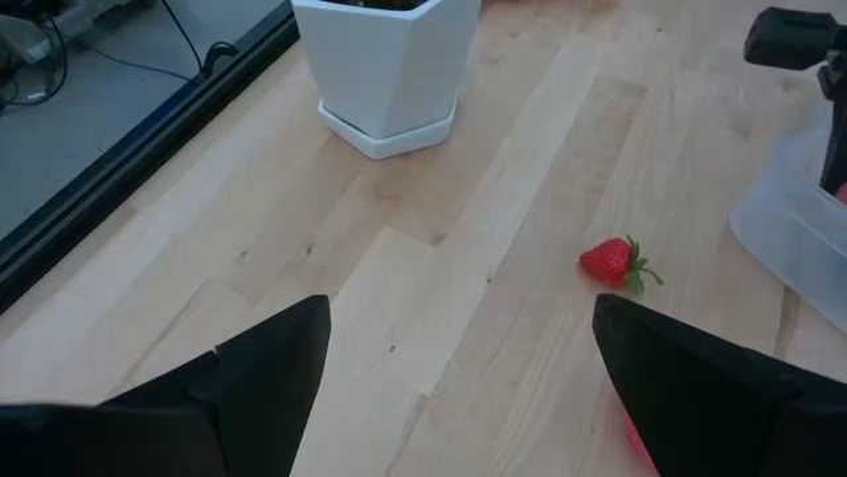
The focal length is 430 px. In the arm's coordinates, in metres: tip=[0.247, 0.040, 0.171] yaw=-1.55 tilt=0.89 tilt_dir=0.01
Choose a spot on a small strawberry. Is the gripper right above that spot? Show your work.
Small strawberry: pixel (613, 264)
Going straight down, the gripper lands at: (442, 426)
Gap right in the picture ≈ 0.120 m
Gap up in the picture ≈ 0.101 m
Picture right, in the arm's axes = (cos(yaw), sin(yaw)) = (cos(-1.55), sin(-1.55)) = (0.021, -1.000)
Picture up, in the arm's axes = (-sin(yaw), cos(yaw)) = (1.000, 0.021)
Move = gap right × picture right + gap up × picture up = 0.120 × (0.021, -1.000) + 0.101 × (1.000, 0.021) = (0.104, -0.118) m
Goal = tip + move = (0.247, 0.040) + (0.104, -0.118) = (0.351, -0.078) m
Length of the move = √(0.104² + (-0.118)²) = 0.157 m
Lined up (within 0.02 m)? 0.157 ≥ 0.02, so no
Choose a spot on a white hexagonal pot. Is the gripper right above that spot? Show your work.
White hexagonal pot: pixel (387, 54)
Going straight down, the gripper lands at: (442, 426)
Gap right in the picture ≈ -0.036 m
Gap up in the picture ≈ 0.209 m
Picture right, in the arm's axes = (cos(yaw), sin(yaw)) = (cos(-1.55), sin(-1.55)) = (0.021, -1.000)
Picture up, in the arm's axes = (-sin(yaw), cos(yaw)) = (1.000, 0.021)
Move = gap right × picture right + gap up × picture up = -0.036 × (0.021, -1.000) + 0.209 × (1.000, 0.021) = (0.208, 0.040) m
Goal = tip + move = (0.247, 0.040) + (0.208, 0.040) = (0.455, 0.080) m
Length of the move = √(0.208² + 0.040²) = 0.212 m
Lined up (within 0.02 m)? 0.212 ≥ 0.02, so no
